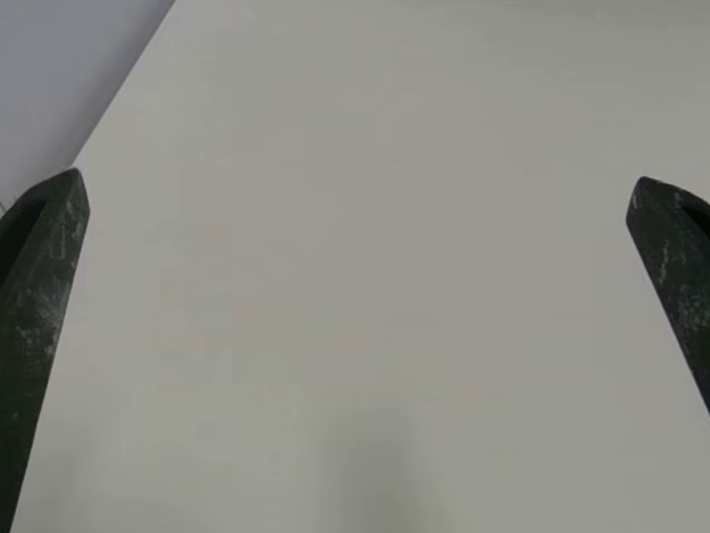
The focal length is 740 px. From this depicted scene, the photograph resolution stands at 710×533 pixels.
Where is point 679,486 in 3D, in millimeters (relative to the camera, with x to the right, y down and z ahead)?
(94, 64, 225)

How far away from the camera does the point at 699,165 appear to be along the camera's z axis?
0.317m

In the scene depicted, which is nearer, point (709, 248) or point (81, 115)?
point (709, 248)

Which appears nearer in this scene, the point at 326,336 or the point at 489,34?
the point at 326,336

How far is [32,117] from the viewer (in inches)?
14.71

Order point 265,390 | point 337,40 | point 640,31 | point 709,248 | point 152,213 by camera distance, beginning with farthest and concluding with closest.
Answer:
point 337,40, point 640,31, point 152,213, point 265,390, point 709,248

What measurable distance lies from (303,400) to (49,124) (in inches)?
9.23

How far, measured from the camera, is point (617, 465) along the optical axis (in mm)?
232

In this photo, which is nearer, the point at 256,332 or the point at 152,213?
the point at 256,332

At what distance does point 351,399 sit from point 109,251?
0.141 meters

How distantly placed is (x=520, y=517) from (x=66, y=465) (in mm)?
153

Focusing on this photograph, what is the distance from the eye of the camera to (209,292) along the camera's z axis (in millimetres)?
303

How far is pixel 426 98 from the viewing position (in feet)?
1.238

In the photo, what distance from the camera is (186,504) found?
240 millimetres

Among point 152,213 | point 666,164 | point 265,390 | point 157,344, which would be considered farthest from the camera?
point 152,213

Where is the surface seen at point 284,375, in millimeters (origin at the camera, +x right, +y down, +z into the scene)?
(-26, 39, 270)

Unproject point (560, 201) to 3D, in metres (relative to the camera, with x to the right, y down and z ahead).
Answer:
(0.085, -0.028, 0.312)

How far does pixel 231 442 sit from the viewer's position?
0.832ft

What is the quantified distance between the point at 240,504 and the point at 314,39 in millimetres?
293

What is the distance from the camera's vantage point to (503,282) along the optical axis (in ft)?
0.940

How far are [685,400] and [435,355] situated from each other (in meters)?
0.081

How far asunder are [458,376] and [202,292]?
111 mm

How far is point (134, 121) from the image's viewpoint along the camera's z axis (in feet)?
1.322
